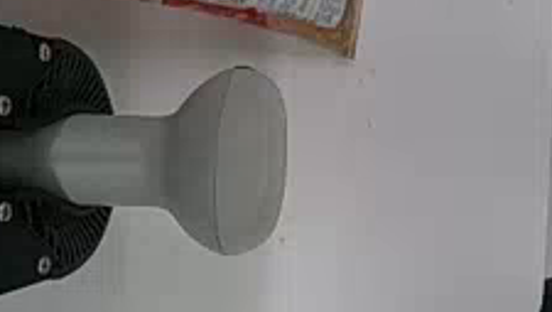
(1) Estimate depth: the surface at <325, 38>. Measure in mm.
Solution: 317 mm, roughly.
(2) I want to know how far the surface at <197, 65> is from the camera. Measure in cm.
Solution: 29.6 cm from the camera.
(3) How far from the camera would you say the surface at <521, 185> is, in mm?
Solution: Maybe 455 mm.
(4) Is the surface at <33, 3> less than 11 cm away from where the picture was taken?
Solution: No.
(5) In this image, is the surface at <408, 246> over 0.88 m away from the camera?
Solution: No.
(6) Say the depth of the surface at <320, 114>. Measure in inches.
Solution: Close to 13.4 in.
